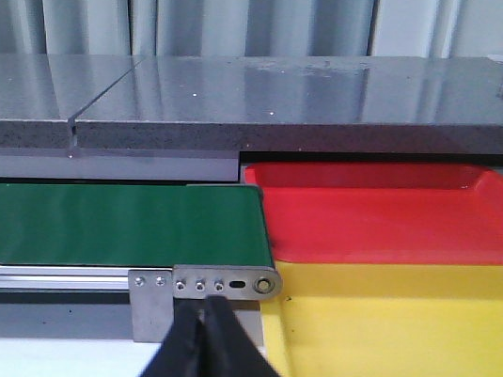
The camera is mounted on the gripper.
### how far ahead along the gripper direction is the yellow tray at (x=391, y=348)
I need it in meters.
About 0.202 m

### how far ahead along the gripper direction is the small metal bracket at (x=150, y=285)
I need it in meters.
About 0.206 m

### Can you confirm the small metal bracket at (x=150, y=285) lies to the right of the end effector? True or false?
False

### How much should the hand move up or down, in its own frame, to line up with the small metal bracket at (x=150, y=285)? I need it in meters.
Down by 0.104 m

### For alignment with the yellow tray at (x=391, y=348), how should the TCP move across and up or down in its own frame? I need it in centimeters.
Right by 14.3 cm and down by 15.6 cm

